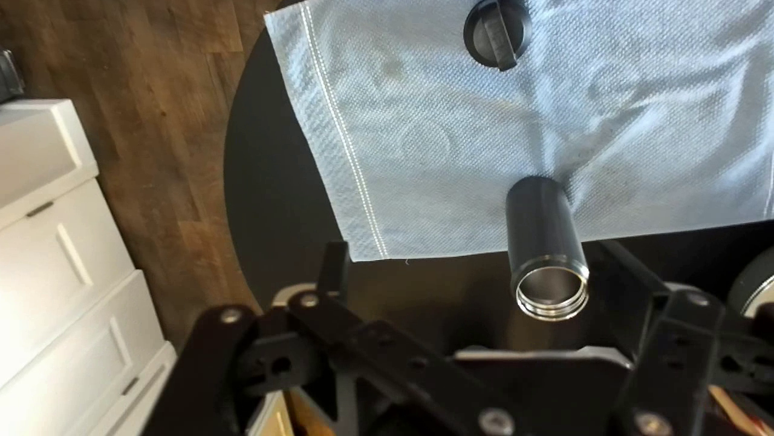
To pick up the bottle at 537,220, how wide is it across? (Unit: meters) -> approx. 0.081 m
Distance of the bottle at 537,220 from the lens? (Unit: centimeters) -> approx. 53.7 cm
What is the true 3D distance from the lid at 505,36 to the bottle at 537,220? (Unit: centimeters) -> approx. 21.4 cm
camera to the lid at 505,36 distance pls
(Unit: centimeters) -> approx. 47.1 cm
